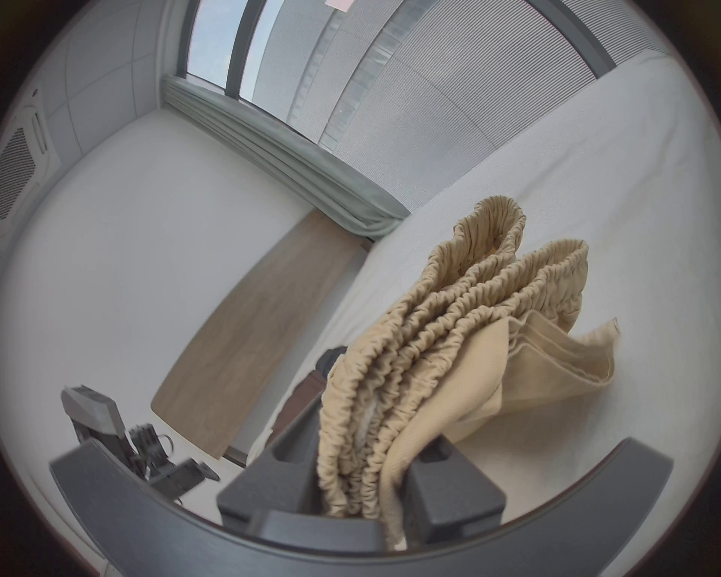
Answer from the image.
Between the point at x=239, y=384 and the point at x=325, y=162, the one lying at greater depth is the point at x=325, y=162.
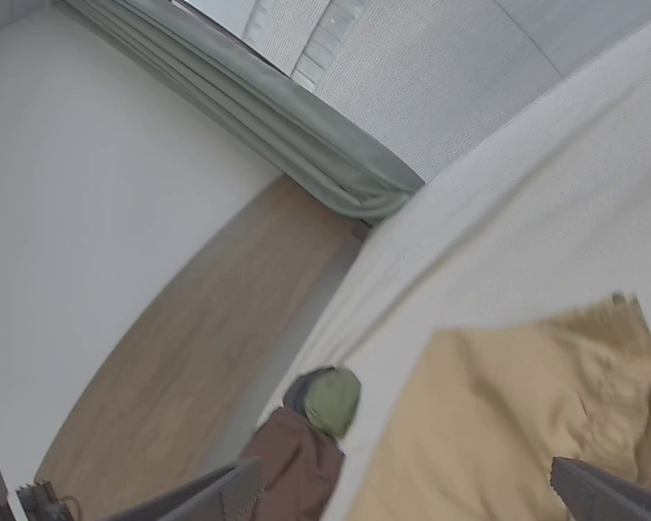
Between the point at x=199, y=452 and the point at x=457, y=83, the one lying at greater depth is the point at x=457, y=83.
